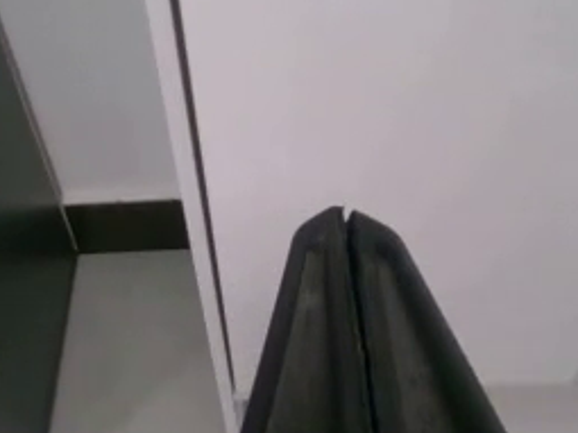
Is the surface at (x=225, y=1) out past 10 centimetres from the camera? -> yes
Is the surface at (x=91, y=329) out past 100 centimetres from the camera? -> no
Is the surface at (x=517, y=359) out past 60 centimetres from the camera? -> no
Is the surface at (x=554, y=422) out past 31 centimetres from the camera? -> yes
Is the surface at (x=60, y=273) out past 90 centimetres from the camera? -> no
